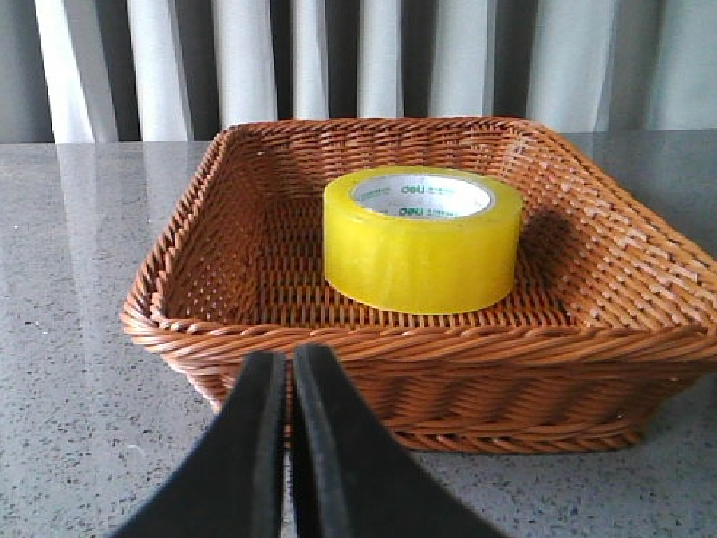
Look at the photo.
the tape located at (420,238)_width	105 mm.
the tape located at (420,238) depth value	359 mm.
